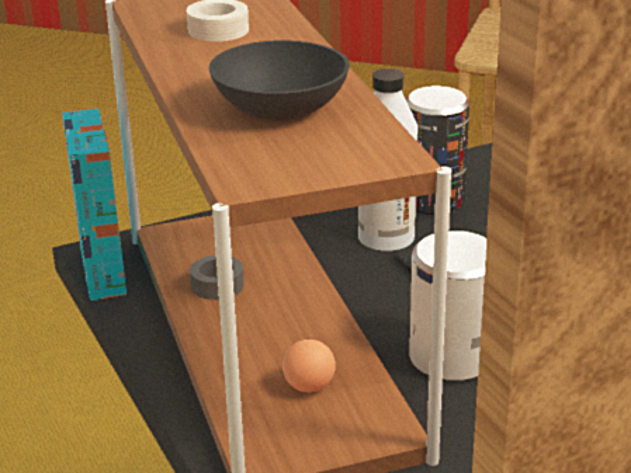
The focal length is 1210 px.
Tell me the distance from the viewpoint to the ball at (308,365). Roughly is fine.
approximately 965 mm
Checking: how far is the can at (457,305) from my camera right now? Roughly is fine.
approximately 982 mm
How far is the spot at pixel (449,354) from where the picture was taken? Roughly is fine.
approximately 1007 mm
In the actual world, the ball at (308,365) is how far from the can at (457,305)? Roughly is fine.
approximately 131 mm
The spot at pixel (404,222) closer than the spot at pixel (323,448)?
no
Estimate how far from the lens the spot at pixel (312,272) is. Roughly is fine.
approximately 1152 mm
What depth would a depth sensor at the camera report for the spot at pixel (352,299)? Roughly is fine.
approximately 1140 mm
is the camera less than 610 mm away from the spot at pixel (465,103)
no
